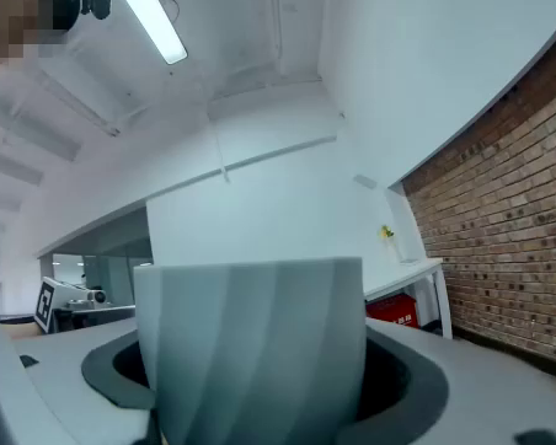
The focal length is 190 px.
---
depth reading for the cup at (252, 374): 0.06 m.
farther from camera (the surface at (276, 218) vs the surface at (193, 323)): The surface at (276, 218).
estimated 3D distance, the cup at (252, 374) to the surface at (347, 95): 2.13 m.
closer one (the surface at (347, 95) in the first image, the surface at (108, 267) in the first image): The surface at (347, 95) in the first image.
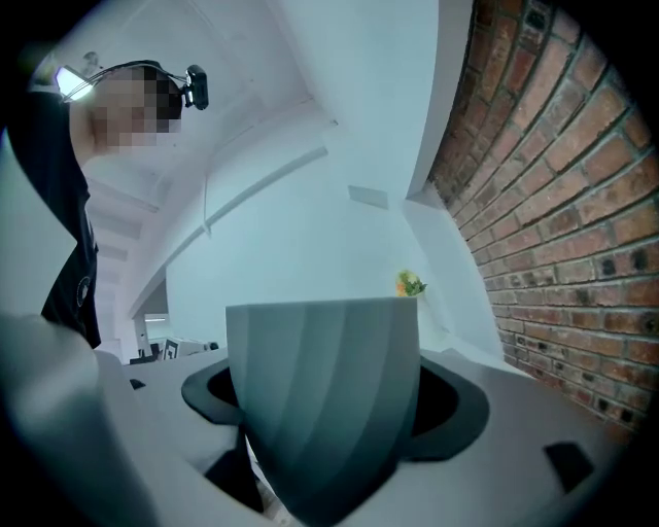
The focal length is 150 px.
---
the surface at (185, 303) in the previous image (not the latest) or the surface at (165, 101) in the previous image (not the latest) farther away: The surface at (165, 101) in the previous image (not the latest).
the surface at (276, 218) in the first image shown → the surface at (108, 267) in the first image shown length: 3.30 m.
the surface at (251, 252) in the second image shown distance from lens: 1.01 m.
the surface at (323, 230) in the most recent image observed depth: 0.90 m.
